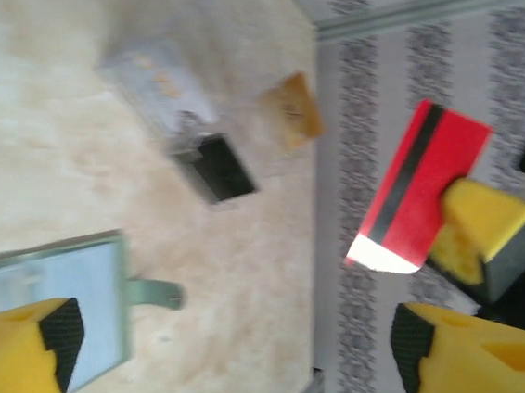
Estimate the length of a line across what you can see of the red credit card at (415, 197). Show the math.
Real size ≈ 8.6 cm
Edges: (381, 269), (457, 113)
Size in pixels = sqrt((457 - 381)^2 + (269 - 113)^2) = 174 px
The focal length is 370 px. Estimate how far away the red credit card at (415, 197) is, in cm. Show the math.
Distance from the camera = focal length * real size / size in pixels = 370 * 8.6 / 174 = 18.3 cm
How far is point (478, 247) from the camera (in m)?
0.179
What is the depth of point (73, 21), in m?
0.260
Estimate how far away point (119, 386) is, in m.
0.293
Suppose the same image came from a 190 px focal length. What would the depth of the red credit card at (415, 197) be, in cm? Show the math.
Distance from the camera = focal length * real size / size in pixels = 190 * 8.6 / 174 = 9.4 cm
